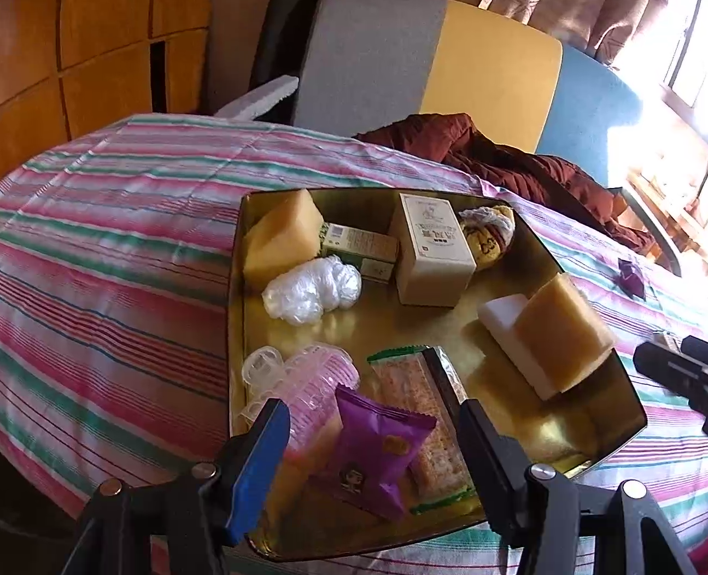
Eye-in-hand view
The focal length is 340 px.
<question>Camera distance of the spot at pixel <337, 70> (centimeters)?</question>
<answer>85.1</answer>
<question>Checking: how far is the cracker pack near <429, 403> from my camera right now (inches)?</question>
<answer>7.4</answer>
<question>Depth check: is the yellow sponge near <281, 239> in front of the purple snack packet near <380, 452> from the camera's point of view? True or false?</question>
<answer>False.</answer>
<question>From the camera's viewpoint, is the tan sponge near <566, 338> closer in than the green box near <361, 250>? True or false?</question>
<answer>True.</answer>
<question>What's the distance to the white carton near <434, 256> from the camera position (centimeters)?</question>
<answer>24.8</answer>
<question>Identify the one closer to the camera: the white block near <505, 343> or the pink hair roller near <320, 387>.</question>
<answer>pink hair roller</answer>
